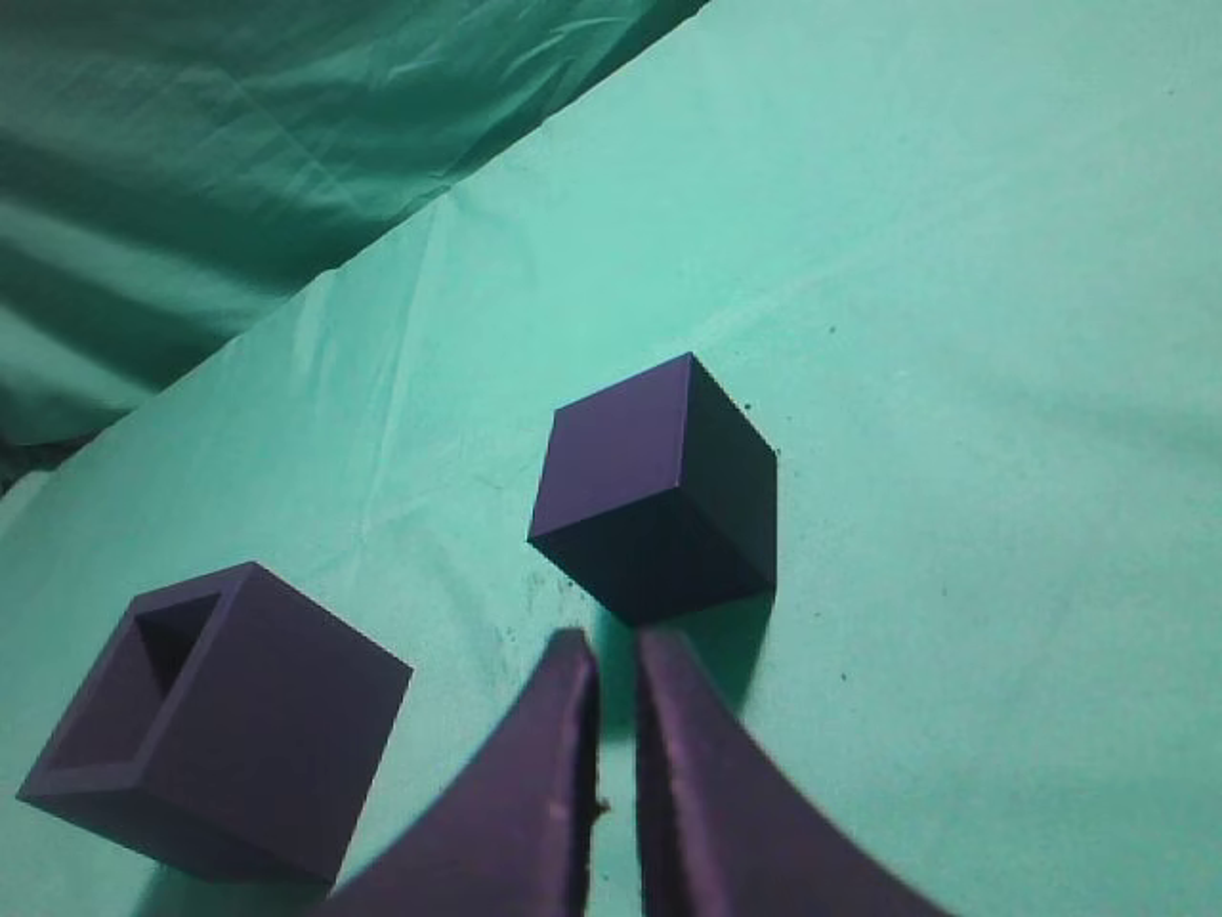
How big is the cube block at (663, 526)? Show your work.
True size ≈ 7.4 cm
Opposite edges: (604, 390), (699, 608)
Size in pixels = √((699 - 604)² + (608 - 390)²) = 238 px
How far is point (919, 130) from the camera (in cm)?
38.5
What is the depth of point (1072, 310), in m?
0.276
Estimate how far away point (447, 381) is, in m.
0.508
